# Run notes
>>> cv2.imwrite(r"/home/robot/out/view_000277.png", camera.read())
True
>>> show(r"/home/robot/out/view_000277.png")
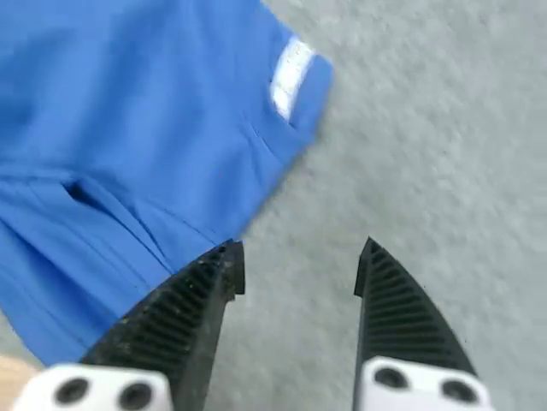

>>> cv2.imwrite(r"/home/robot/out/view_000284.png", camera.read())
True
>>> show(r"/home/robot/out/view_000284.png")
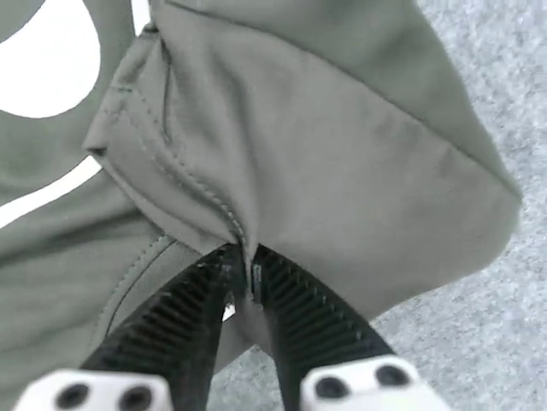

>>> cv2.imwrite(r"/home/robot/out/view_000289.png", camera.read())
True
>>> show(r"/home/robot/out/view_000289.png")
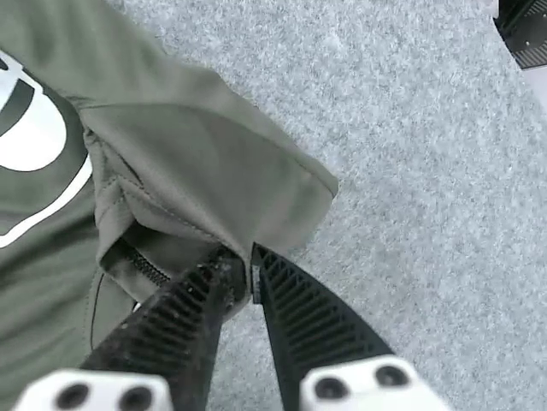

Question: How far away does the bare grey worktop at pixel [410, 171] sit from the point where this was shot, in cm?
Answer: Its depth is about 25.8 cm.

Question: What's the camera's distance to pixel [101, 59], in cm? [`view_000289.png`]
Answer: It's roughly 17.3 cm from the lens.

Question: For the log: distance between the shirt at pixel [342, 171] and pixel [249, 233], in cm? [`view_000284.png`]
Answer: Roughly 3.7 cm in a straight line.

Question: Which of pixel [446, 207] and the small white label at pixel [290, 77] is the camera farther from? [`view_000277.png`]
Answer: Pixel [446, 207] sits farther back.

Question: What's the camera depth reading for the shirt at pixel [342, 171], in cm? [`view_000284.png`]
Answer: Somewhere near 13.1 cm.

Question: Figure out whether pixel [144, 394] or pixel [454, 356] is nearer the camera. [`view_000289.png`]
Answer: Pixel [144, 394] is nearer.

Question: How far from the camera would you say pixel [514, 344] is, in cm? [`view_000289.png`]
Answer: It's roughly 31.7 cm from the lens.

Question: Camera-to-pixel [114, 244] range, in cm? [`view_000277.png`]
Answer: 20.0 cm, roughly.

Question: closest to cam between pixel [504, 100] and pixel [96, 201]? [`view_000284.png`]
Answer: Pixel [96, 201] is nearer the lens.

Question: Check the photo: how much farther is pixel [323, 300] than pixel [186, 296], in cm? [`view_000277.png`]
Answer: 14.9 cm, approximately.

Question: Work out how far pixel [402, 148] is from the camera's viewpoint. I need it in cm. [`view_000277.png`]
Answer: The camera is 27.3 cm from pixel [402, 148].

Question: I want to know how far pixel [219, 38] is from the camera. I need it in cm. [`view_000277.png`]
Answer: Estimated at 22.1 cm.

